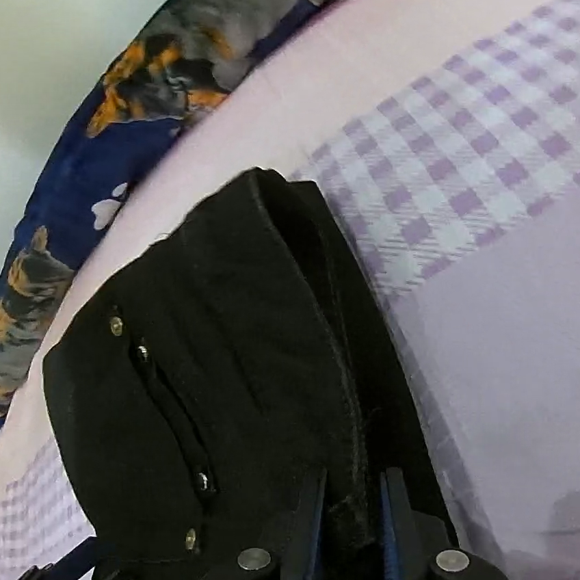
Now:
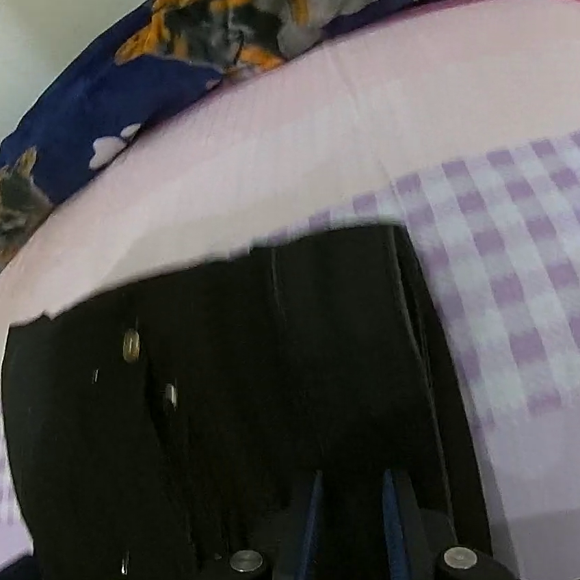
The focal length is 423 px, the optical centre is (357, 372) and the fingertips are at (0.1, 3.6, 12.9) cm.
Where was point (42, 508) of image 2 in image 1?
[93, 493]
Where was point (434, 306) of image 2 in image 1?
[335, 227]
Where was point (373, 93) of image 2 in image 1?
[293, 91]
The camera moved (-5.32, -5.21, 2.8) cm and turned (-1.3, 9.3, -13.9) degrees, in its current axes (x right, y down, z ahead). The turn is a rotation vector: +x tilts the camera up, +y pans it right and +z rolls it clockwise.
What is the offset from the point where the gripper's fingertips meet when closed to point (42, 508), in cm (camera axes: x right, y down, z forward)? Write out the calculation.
Match in image 1: (93, 493)
Lens distortion: too large to triangulate
Depth by eye ≈ 17.2 cm
Right of the camera ≈ -17.1 cm
Down from the camera ≈ 7.4 cm
Offset = (right, down, depth) − fingertips = (-17.1, 7.4, 17.2) − (0.1, 3.6, 12.9) = (-17.2, 3.8, 4.3) cm
Between the fingers? no
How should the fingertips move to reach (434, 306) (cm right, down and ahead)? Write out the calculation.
Match in image 1: (335, 227)
Lens distortion: small
With the camera's turn undone = (335, 227) rotated by (1.3, -9.3, 13.9) degrees = (303, 205)
Parallax in x = 303 − 434 = -131 px
Pixels from centre = 303 − 357 = -54 px
Depth = (focal length × move right − pixels from centre × move ahead) / parallax = (423 × (-5.32) − (-54) × 2.8) / (-131) = (-2250.36 − (-151.2)) / (-131) = -2099.16 / (-131) = 16.0 cm
Right of the camera = (x − centre x) × depth / focal length = (434 − 357) × 16.0 / 423 = 2.9 cm
Down from the camera = (y − centre y) × depth / focal length = (306 − 372) × 16.0 / 423 = -2.5 cm
Offset = (right, down, depth) − fingertips = (2.9, -2.5, 16.0) − (0.1, 3.6, 12.9) = (2.8, -6.1, 3.1) cm
Between the fingers? no
